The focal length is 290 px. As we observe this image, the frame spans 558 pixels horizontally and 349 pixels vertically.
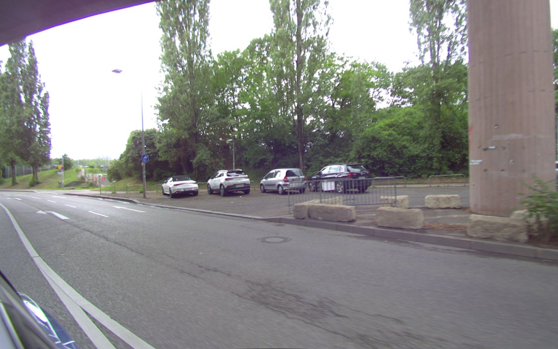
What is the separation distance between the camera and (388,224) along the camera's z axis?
7457 mm

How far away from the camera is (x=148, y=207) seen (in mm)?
16083

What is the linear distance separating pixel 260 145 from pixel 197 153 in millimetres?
6514

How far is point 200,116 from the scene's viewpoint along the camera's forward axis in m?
29.3

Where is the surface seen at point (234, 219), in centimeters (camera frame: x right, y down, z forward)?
(-151, 168, 1088)

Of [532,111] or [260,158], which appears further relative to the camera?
[260,158]

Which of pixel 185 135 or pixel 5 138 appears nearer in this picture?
pixel 185 135

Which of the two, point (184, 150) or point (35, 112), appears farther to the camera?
point (35, 112)

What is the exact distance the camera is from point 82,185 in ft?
153

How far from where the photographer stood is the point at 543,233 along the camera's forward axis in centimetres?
605

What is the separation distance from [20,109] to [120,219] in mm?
52522

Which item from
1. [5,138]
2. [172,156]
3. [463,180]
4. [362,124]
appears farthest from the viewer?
[5,138]

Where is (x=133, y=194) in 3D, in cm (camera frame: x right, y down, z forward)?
(-1272, 180, 2612)

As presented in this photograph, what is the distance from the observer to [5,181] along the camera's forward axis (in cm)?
6548

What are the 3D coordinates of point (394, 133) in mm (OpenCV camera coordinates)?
(9906, -3221, 23980)

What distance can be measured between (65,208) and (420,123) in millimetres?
27963

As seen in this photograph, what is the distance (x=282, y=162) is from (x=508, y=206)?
70.6ft

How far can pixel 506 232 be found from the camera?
5.88 metres

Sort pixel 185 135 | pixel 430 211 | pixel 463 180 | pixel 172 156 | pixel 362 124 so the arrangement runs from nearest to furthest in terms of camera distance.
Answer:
pixel 430 211
pixel 463 180
pixel 362 124
pixel 185 135
pixel 172 156

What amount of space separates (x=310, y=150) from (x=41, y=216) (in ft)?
78.5

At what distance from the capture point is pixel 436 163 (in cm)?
2296

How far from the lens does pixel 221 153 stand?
100 feet

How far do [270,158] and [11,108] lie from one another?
4937cm
